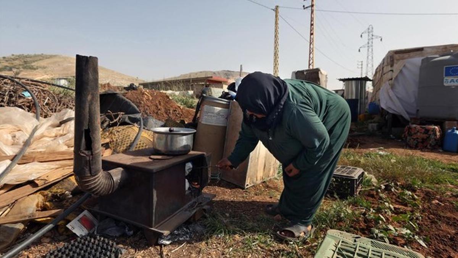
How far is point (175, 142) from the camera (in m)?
2.29
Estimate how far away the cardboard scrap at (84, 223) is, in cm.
221.5
